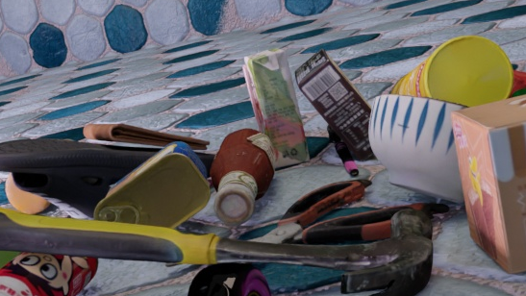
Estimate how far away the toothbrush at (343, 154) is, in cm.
92.8
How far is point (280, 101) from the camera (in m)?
0.929
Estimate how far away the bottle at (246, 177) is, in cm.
82.1
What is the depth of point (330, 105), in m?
0.902
